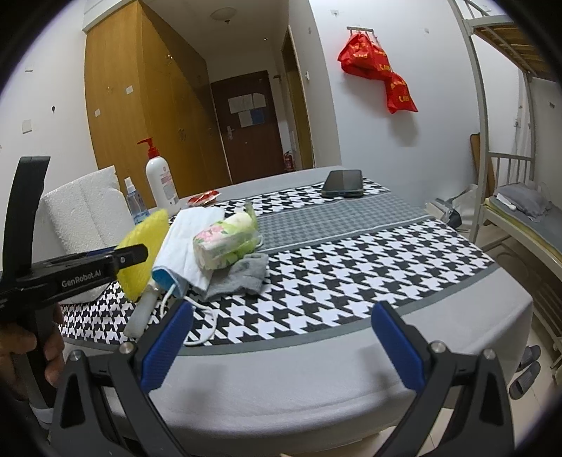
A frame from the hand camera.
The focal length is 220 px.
the surface at (365, 301) depth (from camera): 160 millimetres
the small spray bottle at (134, 204) z-depth: 461 millimetres
range delta the surface at (198, 202) minus the surface at (252, 214): 214 millimetres
